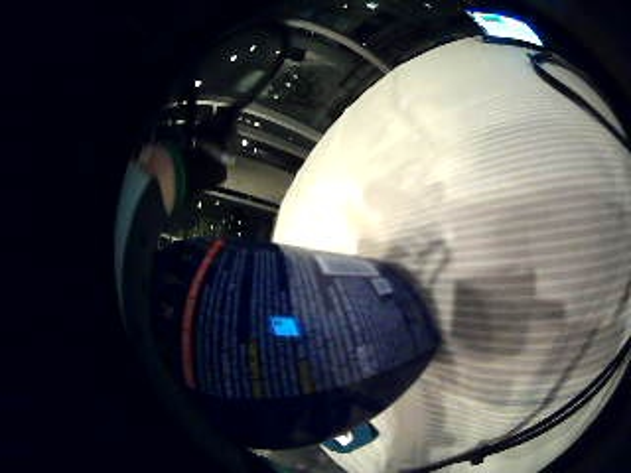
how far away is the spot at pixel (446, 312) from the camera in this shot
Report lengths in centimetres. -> 8.7cm.
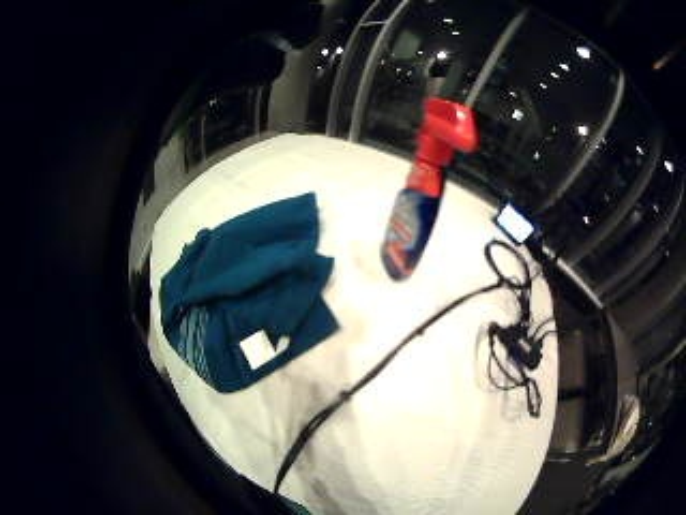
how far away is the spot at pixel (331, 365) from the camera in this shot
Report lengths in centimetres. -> 17.8cm.
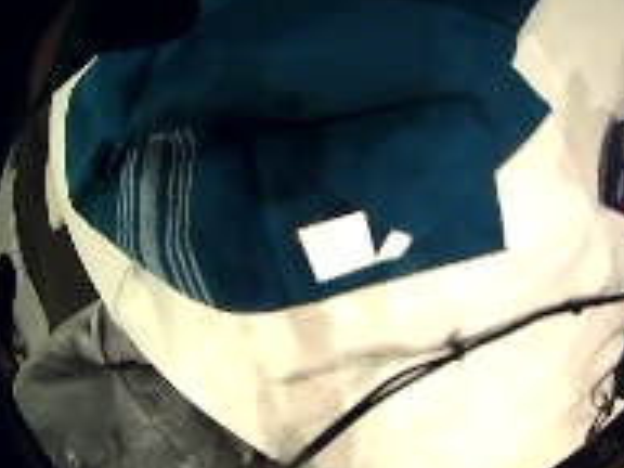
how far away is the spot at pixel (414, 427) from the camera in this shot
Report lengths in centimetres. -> 19.8cm.
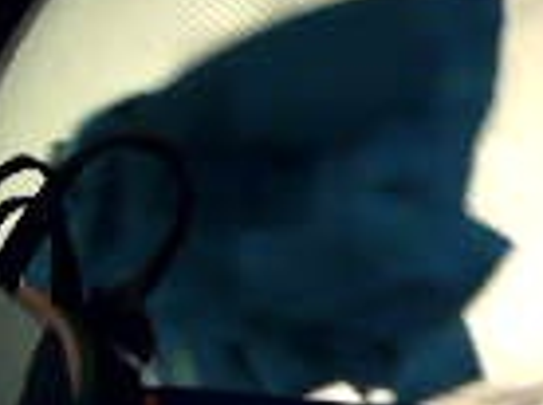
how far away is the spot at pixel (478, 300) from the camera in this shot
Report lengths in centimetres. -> 16.3cm.
